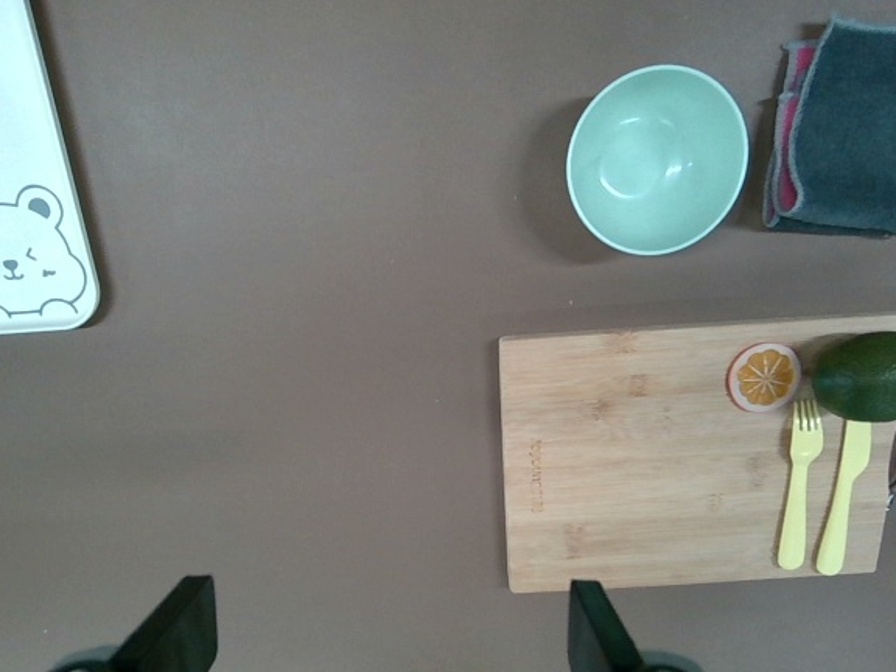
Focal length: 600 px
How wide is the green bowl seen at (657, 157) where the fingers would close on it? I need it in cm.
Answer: 12cm.
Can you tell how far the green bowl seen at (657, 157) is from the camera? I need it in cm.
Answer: 44cm.
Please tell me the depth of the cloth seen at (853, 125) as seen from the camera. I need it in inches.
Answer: 17in.
